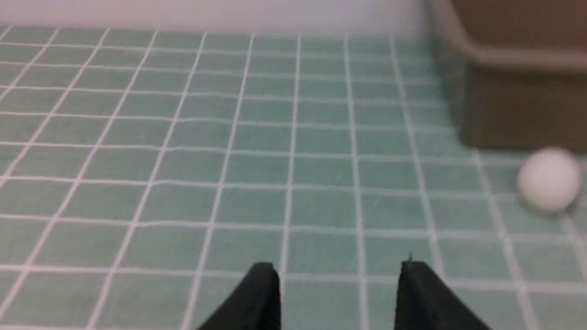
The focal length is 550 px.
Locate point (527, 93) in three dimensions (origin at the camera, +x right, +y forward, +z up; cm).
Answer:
(15.9, 36.2, 4.8)

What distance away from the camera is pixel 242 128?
419 mm

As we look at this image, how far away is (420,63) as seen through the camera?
476mm

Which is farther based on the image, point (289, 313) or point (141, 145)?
point (141, 145)

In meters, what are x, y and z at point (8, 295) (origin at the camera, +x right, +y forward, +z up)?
(-0.156, 0.312, -0.072)

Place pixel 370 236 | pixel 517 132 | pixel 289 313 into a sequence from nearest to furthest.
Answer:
pixel 289 313, pixel 370 236, pixel 517 132

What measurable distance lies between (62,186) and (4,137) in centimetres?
8.7

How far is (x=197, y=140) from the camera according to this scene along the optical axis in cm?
41.1

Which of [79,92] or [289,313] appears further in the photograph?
[79,92]

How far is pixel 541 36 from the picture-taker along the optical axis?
0.527 meters

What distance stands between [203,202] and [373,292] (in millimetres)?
128

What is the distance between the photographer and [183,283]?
12.27 inches

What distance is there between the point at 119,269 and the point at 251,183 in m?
0.098

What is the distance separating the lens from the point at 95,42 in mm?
538

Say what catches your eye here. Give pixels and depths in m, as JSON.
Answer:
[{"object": "box", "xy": [575, 60], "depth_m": 0.351}]

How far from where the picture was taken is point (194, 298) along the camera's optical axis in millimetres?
303

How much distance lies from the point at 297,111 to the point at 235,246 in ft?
0.469

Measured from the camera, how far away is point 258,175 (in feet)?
1.236
